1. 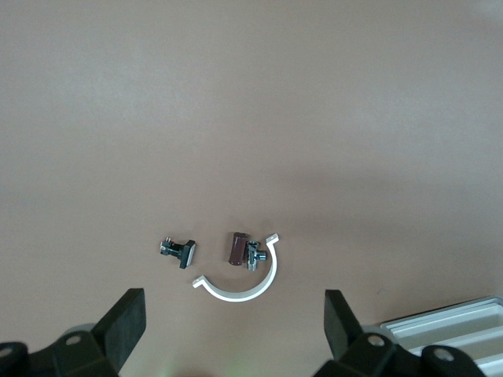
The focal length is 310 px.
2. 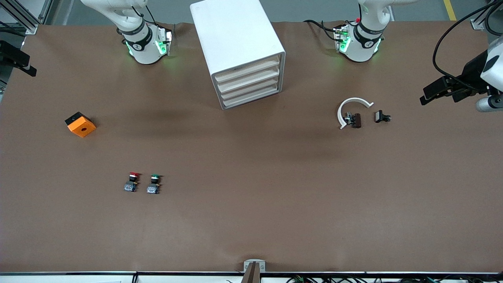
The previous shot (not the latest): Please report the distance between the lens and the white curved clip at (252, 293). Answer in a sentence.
The depth is 62.1 cm.

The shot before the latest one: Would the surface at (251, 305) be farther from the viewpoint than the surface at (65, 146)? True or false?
True

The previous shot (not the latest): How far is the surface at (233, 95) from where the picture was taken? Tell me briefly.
55.6 cm from the camera.

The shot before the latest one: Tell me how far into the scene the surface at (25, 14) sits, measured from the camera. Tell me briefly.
50.4 cm from the camera.

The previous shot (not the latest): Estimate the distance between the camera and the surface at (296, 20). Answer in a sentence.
The surface at (296, 20) sits about 53.7 cm away.

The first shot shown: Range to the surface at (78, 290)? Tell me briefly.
About 61.2 cm.

